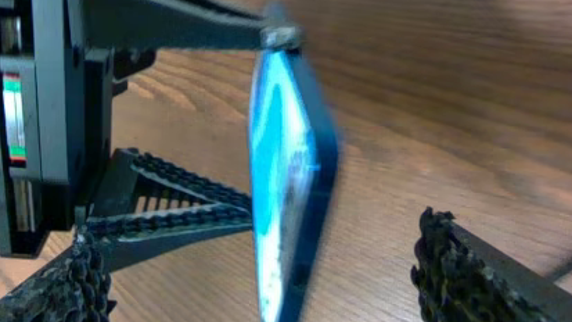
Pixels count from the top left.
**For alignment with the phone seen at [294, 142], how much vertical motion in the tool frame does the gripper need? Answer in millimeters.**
14 millimeters up.

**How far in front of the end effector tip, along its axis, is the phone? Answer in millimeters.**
Approx. 32 millimeters.

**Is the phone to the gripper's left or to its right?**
Right.

